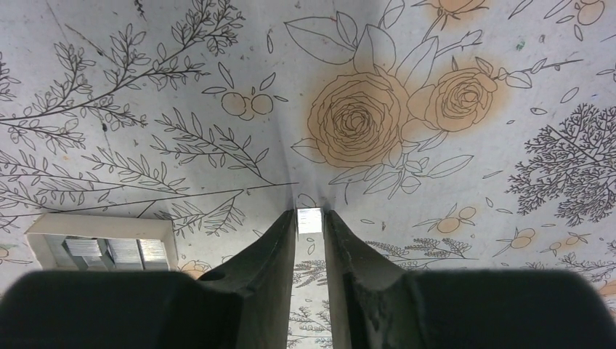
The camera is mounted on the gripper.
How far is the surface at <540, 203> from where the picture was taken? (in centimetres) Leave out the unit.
15.6
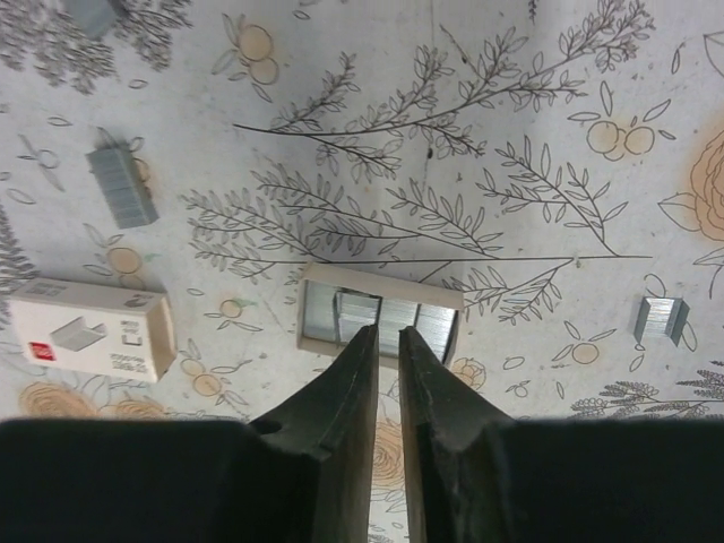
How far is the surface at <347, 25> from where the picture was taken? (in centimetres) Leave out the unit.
13.9
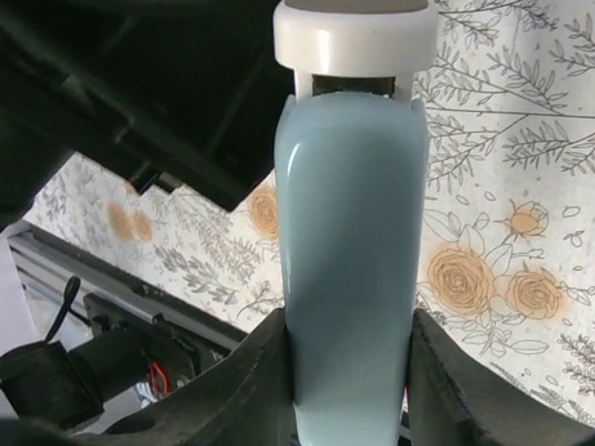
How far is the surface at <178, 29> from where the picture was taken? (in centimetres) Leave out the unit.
15.2
